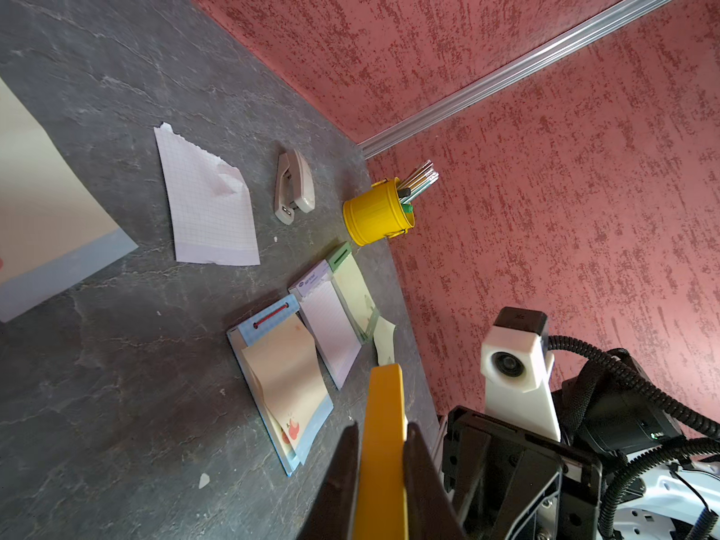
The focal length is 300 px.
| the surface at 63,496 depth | 17.2 centimetres |
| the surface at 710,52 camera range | 57.8 centimetres |
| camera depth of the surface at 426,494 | 6.6 centimetres |
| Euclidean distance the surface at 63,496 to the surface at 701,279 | 96.8 centimetres |
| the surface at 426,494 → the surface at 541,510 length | 17.9 centimetres |
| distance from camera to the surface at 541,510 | 18.2 centimetres |
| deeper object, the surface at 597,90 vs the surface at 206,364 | The surface at 597,90 |
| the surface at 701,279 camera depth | 58.5 centimetres |
